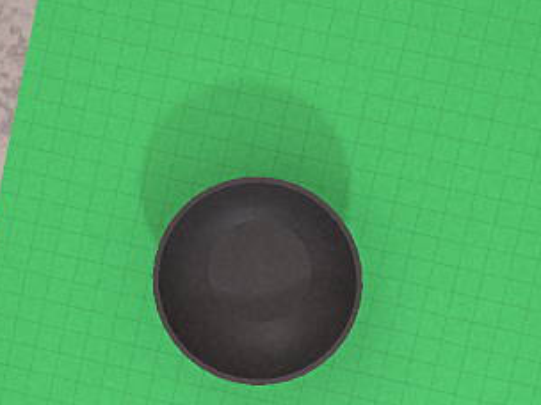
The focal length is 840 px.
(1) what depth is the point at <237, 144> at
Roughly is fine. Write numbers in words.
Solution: forty-six centimetres
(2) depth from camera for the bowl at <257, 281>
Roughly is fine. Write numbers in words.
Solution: forty-six centimetres
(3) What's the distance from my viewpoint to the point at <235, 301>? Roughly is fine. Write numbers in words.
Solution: forty-six centimetres
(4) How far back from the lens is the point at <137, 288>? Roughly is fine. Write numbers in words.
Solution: forty-seven centimetres
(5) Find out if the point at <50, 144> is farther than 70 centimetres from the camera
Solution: no
